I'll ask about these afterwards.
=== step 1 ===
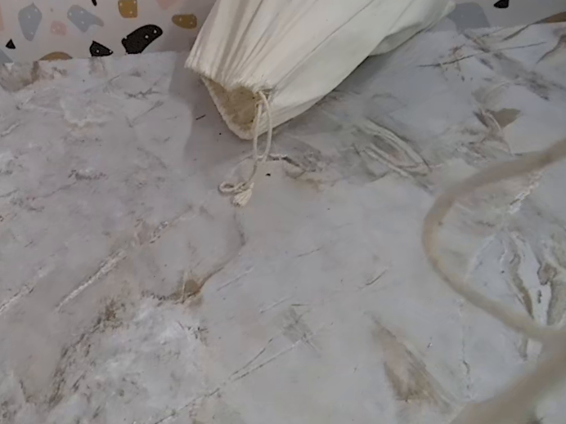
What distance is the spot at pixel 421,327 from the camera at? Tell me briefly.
14.2 inches or so.
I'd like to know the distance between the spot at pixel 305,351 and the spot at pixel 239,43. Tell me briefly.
Straight line: 8.6 inches.
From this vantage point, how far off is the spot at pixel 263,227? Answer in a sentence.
The depth is 16.0 inches.
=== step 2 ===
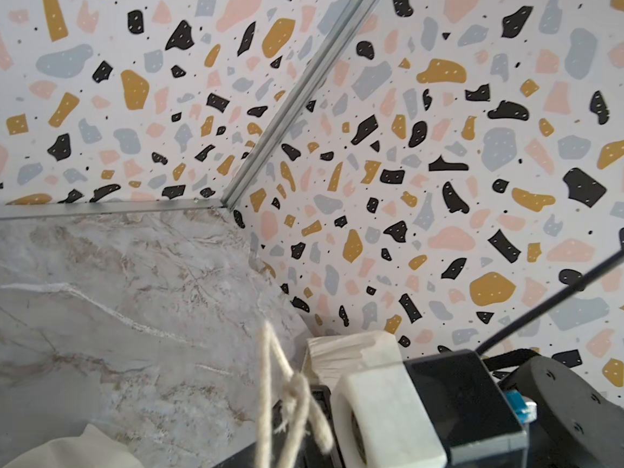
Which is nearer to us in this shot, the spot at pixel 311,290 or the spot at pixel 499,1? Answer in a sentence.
The nearer one is the spot at pixel 499,1.
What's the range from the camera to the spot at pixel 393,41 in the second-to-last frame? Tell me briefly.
Roughly 20.3 inches.
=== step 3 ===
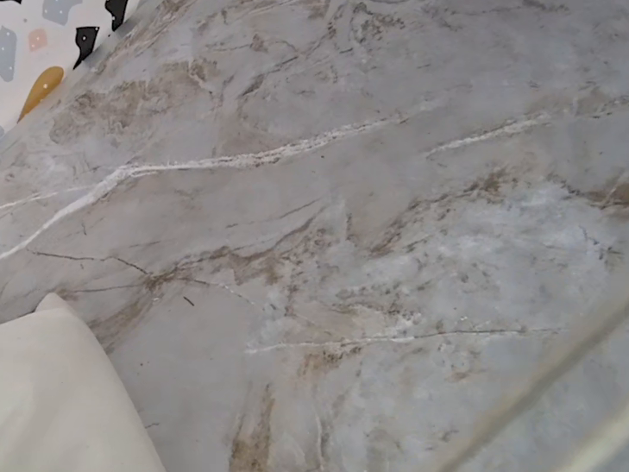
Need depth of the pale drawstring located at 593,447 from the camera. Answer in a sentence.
It's roughly 11.6 inches from the lens.
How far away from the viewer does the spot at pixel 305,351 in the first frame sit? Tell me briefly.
Depth: 13.5 inches.
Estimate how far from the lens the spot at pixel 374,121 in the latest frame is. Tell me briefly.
Maybe 16.2 inches.
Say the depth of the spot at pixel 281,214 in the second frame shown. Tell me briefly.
Estimated at 32.1 inches.
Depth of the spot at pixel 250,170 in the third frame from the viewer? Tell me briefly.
15.6 inches, roughly.
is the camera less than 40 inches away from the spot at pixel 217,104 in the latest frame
yes
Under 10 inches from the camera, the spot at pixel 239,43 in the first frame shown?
no
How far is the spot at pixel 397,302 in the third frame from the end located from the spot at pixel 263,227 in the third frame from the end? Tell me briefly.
Roughly 3.9 inches in a straight line.
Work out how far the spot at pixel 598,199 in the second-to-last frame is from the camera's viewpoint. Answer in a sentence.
It's roughly 23.2 inches from the lens.
